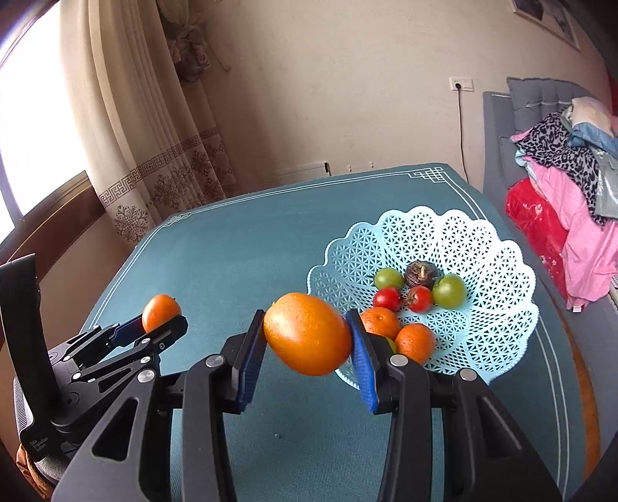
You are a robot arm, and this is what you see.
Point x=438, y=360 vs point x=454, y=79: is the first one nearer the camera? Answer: yes
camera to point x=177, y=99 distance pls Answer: approximately 79.9 centimetres
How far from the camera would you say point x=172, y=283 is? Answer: approximately 36.0 centimetres
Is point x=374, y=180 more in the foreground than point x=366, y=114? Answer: yes
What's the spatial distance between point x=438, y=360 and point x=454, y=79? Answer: approximately 158.2 centimetres
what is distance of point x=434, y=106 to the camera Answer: approximately 106.8 centimetres
